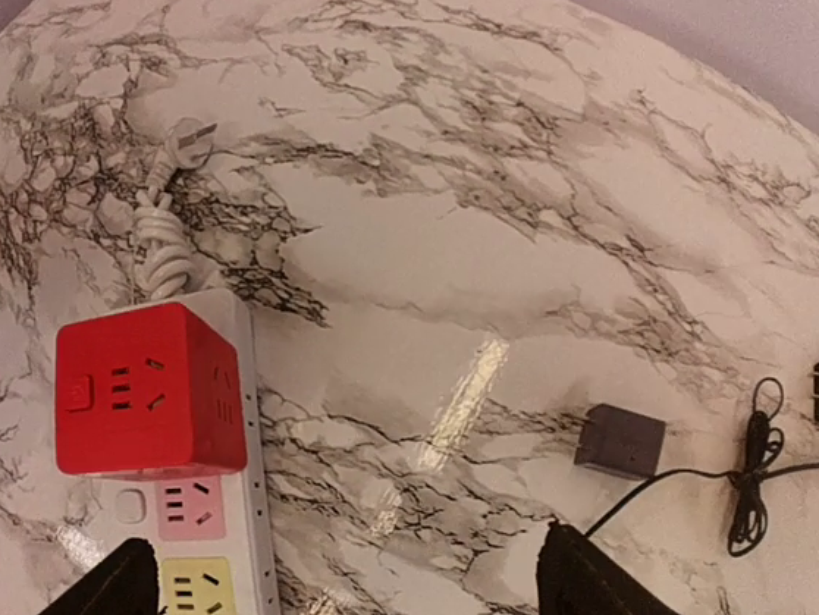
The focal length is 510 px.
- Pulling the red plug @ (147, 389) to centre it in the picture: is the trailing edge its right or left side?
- Left
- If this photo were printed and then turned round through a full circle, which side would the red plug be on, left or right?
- Left
